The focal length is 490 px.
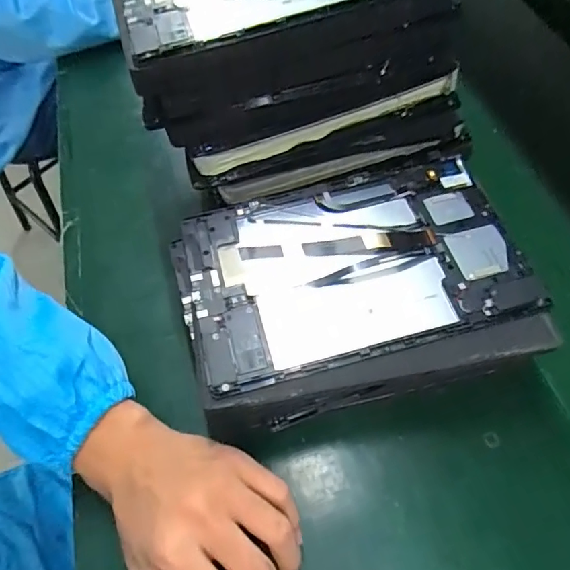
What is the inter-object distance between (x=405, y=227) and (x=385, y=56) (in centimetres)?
13.6

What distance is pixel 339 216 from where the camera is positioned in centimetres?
39.1

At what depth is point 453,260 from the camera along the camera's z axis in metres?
0.363

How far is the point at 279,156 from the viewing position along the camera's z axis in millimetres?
418

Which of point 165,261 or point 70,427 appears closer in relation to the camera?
point 70,427

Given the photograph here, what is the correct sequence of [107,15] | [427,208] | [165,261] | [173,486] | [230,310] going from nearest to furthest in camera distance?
[173,486]
[230,310]
[427,208]
[165,261]
[107,15]

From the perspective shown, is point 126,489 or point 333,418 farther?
point 333,418

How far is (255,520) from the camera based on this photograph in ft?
0.993

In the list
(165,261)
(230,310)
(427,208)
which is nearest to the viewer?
(230,310)

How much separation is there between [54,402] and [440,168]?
0.344m

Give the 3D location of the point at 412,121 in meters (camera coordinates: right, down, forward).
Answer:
(0.116, -0.149, 0.439)

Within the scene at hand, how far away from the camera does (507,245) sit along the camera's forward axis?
1.209 ft

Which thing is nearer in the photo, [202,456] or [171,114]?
[202,456]

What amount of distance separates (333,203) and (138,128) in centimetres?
35.5

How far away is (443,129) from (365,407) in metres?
0.265

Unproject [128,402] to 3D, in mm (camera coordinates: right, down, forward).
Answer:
(-117, 87, 368)

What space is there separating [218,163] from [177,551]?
27.7cm

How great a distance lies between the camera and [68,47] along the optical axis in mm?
675

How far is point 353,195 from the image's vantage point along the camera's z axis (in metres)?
0.402

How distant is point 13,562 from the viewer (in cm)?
35.8

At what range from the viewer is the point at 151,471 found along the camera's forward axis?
32.7 cm

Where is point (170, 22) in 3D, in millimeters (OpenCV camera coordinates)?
(-84, -192, 346)

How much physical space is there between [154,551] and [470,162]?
1.446 ft
